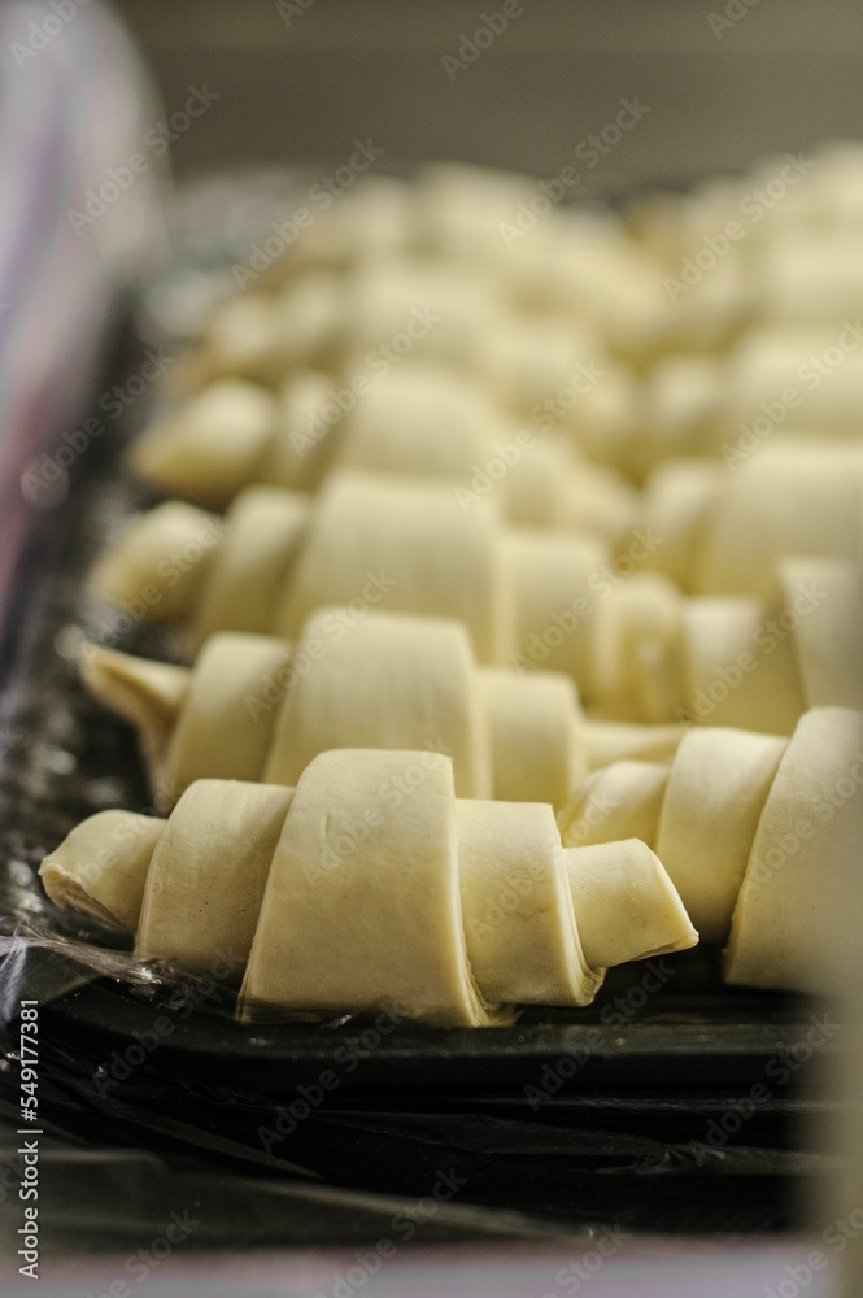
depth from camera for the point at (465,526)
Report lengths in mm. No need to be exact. 428
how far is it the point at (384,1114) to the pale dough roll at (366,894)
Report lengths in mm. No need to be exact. 45
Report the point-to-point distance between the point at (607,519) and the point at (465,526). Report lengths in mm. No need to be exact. 68
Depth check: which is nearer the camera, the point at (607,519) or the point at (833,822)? point at (833,822)
